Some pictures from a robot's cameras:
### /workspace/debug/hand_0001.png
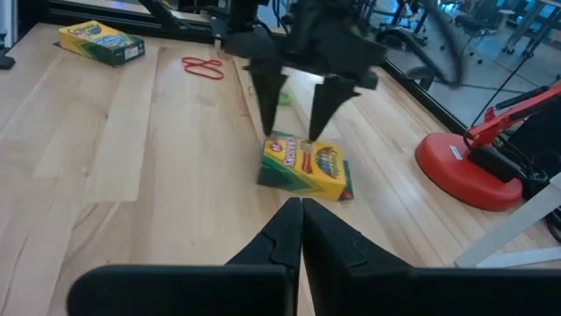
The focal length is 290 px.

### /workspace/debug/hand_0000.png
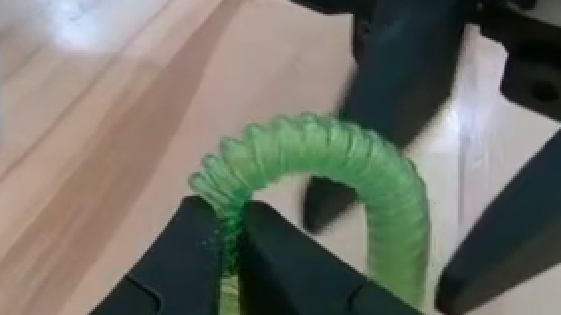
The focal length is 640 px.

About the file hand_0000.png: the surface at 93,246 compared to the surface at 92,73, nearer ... the surface at 93,246
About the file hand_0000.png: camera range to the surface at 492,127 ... 0.31 metres
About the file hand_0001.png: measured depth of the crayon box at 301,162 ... 0.32 metres
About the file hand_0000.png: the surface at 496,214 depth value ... 0.11 metres
